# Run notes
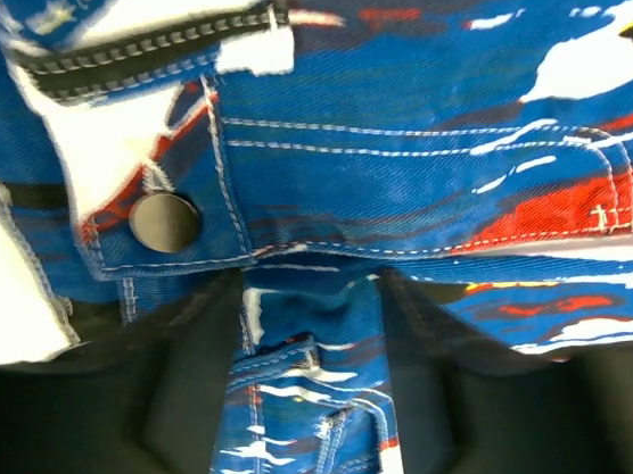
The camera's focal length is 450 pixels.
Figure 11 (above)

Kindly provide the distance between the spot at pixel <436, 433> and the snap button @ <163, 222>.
3.7 inches.
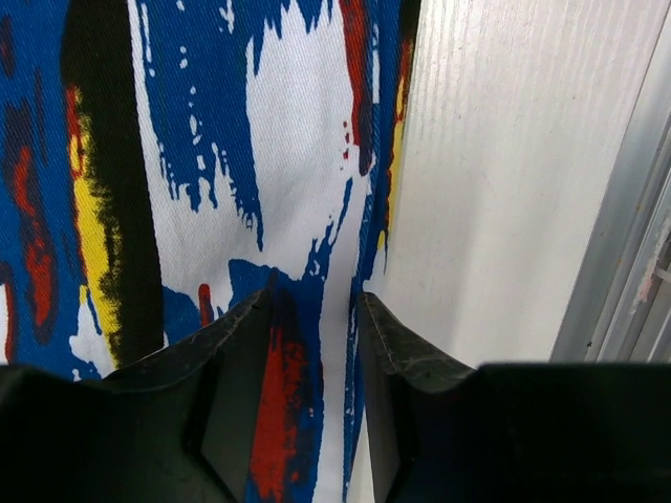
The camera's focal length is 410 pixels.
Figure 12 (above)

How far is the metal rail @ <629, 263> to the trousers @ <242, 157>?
7.0 inches.
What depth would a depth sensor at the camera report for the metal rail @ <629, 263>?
7.4 inches.
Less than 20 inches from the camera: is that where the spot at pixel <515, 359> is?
Yes.
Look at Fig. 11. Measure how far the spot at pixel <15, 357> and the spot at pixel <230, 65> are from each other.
5.1 inches.
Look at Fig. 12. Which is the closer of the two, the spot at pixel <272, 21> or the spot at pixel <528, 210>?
The spot at pixel <272, 21>.
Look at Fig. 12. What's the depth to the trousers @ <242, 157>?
5.3 inches.
